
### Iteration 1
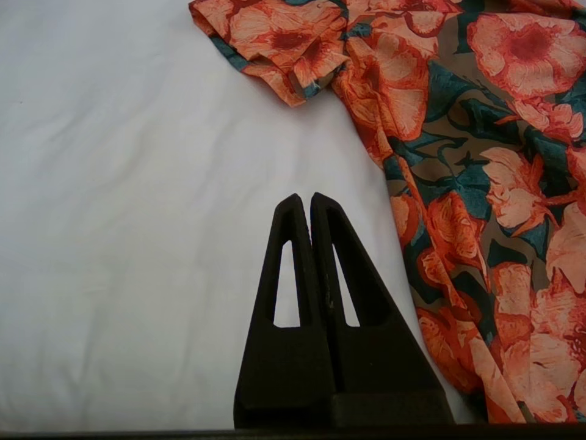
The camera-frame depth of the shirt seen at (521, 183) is 301 mm.
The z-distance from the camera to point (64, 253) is 279 mm.
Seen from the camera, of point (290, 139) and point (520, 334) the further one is point (290, 139).
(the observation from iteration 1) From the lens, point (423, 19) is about 355 mm away.

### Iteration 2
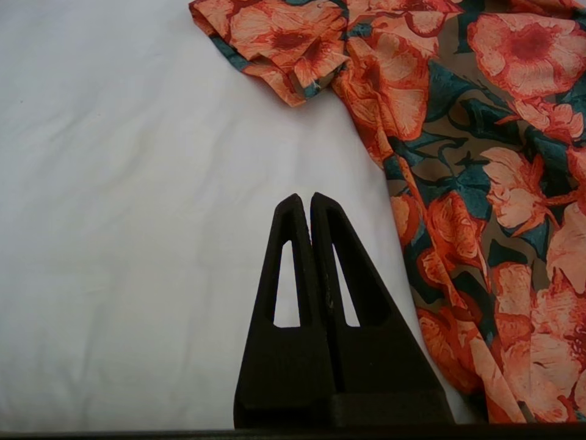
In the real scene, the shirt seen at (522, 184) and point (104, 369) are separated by 321 mm, point to point.
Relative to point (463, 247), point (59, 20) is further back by 107 mm.

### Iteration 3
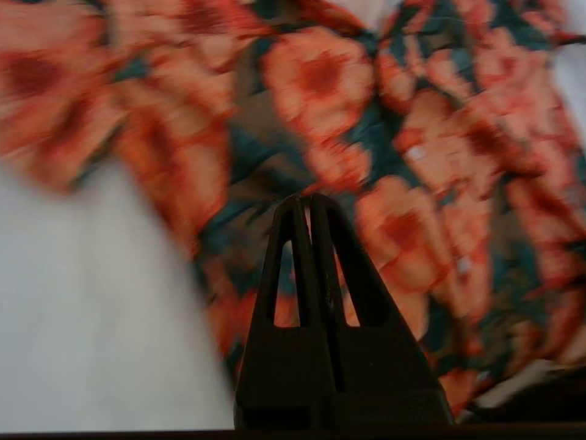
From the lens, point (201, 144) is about 282 mm away.
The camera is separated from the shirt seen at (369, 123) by 362 mm.
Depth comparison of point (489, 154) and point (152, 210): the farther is point (489, 154).

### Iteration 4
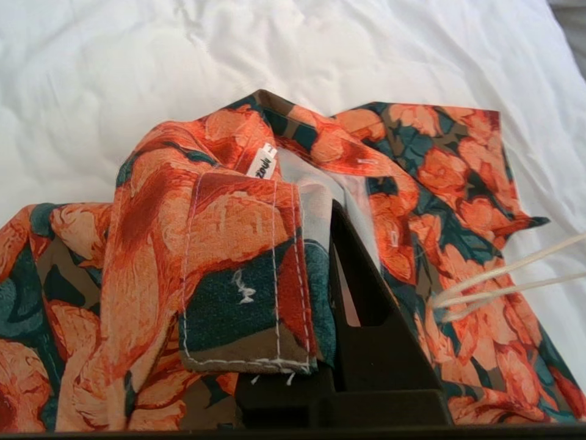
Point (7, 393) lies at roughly 251 mm from the camera.
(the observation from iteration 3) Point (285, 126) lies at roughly 313 mm from the camera.
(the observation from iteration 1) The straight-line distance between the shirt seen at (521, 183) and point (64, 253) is 340 mm.

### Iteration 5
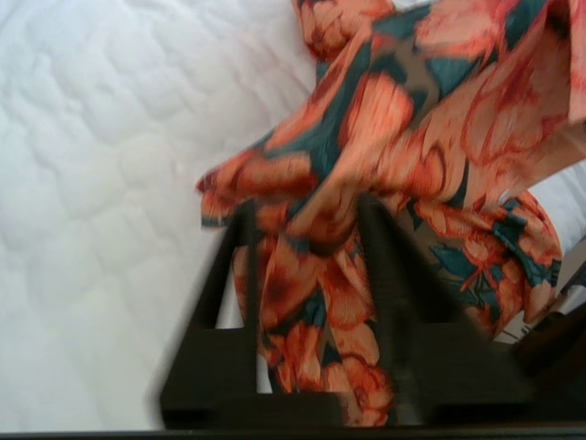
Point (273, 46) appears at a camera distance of 505 mm.

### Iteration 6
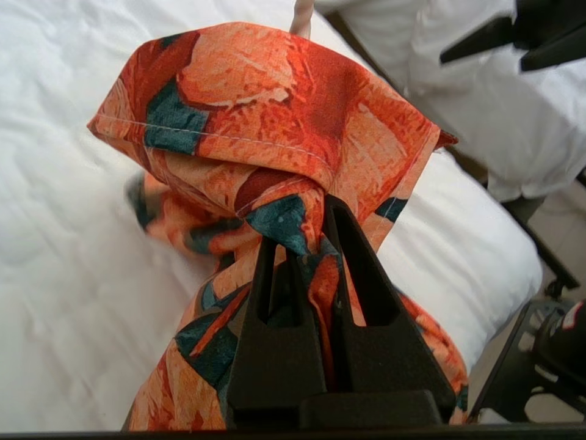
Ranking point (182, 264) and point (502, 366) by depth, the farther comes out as point (502, 366).
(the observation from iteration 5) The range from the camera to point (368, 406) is 408 mm.
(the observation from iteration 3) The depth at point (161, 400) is 249 mm.
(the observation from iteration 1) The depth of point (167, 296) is 269 mm.
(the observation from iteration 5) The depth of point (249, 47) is 501 mm.
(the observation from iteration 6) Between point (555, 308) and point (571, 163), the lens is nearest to point (555, 308).
